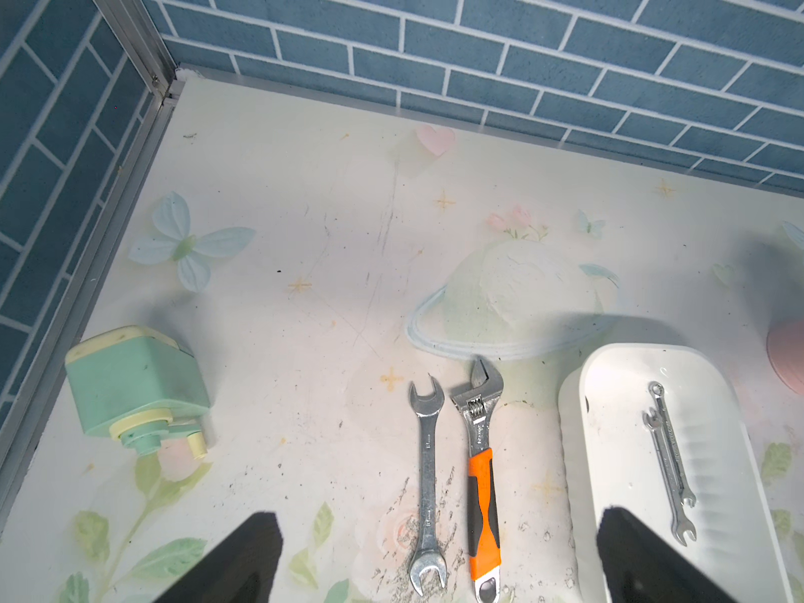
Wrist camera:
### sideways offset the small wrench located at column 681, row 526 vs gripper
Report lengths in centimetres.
About 24.6 centimetres right.

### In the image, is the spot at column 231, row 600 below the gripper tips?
Yes.

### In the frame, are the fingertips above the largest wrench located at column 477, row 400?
No.

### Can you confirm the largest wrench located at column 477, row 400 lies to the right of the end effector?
yes

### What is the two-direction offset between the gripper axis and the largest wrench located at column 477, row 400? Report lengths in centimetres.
Go 3.9 centimetres right and 13.3 centimetres down.

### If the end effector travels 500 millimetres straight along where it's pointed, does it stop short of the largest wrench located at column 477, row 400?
no

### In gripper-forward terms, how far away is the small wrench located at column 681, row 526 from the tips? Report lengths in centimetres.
15.4 centimetres.

